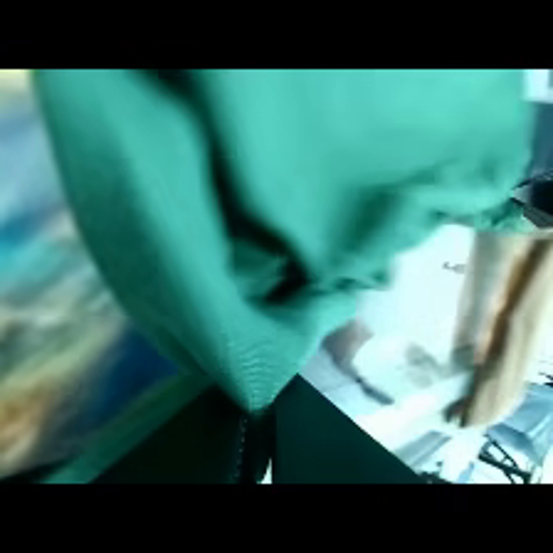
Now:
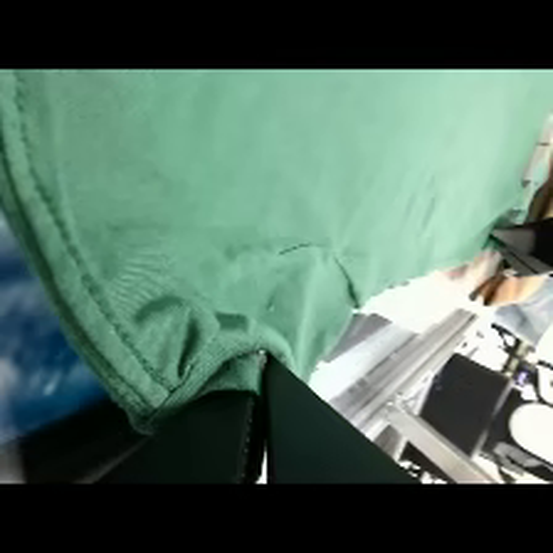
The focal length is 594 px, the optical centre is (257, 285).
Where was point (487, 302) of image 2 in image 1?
[464, 424]
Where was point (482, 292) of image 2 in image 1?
[457, 414]
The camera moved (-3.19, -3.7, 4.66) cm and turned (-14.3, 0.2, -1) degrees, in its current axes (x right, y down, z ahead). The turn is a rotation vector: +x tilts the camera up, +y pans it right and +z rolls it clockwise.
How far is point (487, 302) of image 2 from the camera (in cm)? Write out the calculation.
In image 1: (464, 424)
Lens distortion: small
Corrected for the turn = (464, 424) rotated by (14.3, -0.2, 1) degrees = (455, 277)
Shift in x = 455 − 487 = -32 px
Pixels from centre = 455 − 257 = 198 px
Depth = (focal length × move right − pixels from centre × move ahead) ÷ shift = (594 × (-3.19) − 198 × 4.66) ÷ (-32) = (-1894.86 − 922.68) ÷ (-32) = -2817.54 ÷ (-32) = 88.0 cm
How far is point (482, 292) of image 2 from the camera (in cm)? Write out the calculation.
In image 1: (457, 414)
Lens distortion: small
Corrected for the turn = (457, 414) rotated by (14.3, -0.2, 1) degrees = (449, 267)
Shift in x = 449 − 482 = -33 px
Pixels from centre = 449 − 257 = 192 px
Depth = (focal length × move right − pixels from centre × move ahead) ÷ shift = (594 × (-3.19) − 192 × 4.66) ÷ (-33) = (-1894.86 − 894.72) ÷ (-33) = -2789.58 ÷ (-33) = 84.5 cm
